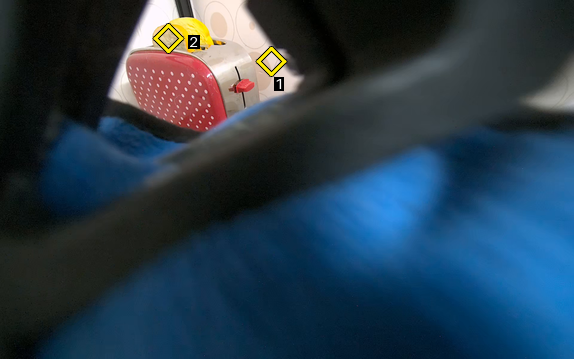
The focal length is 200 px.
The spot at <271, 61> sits 603mm from the camera.
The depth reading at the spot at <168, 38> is 404mm.
